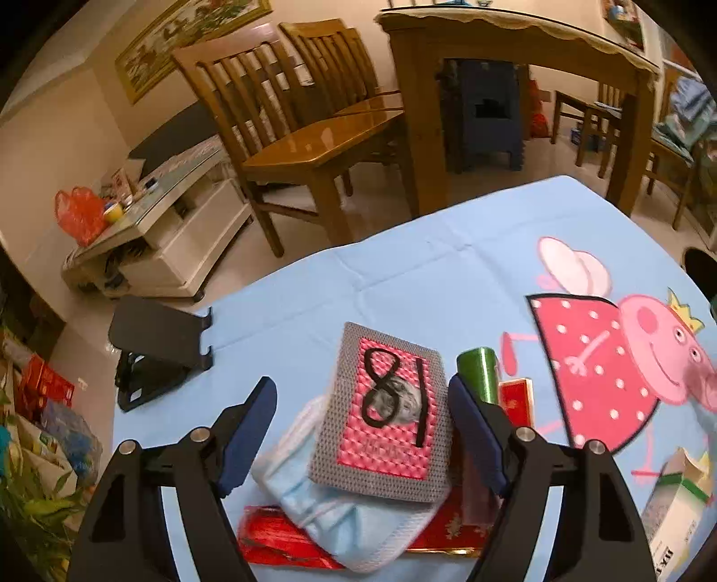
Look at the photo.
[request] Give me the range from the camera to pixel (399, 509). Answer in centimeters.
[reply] 8.6 centimeters
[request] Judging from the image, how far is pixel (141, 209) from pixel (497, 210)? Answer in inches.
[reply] 46.9 inches
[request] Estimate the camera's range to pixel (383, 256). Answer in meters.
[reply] 0.231 meters
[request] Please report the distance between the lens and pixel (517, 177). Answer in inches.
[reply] 43.7 inches
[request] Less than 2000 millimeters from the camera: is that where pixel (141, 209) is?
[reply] yes
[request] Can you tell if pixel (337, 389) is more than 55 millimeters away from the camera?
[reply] yes
